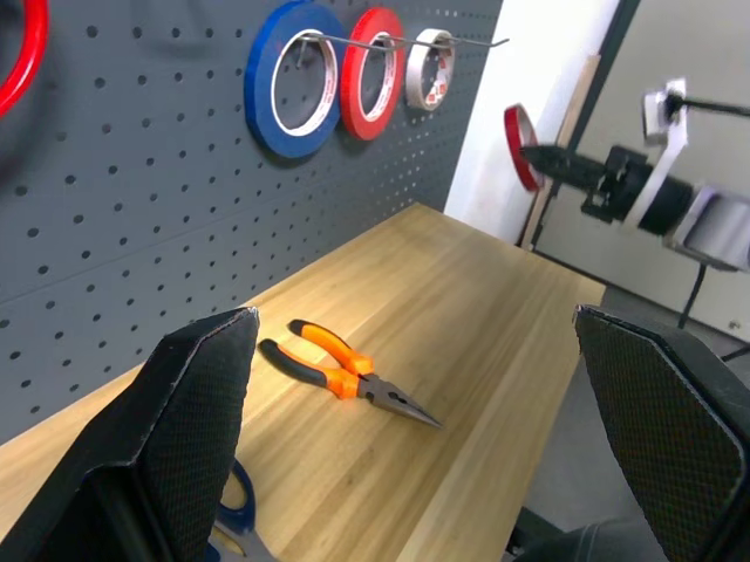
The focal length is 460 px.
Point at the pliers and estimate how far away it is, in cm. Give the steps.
Location: (349, 381)
Edge pixels: (345, 397), (364, 355)
Apparent span = sqrt((364 - 345)^2 + (397 - 355)^2) = 46 px
Actual span: about 4.0 cm
Depth = focal length * actual span / apparent span = 460 * 4.0 / 46 = 40.0 cm
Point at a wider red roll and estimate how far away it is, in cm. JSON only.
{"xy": [379, 24], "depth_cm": 39.9}
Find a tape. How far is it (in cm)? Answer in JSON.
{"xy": [293, 20], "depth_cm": 31.9}
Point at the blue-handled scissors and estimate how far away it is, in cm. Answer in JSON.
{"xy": [236, 523], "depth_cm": 27.5}
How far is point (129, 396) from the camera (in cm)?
6.6
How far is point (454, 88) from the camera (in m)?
0.627
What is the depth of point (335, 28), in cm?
36.1
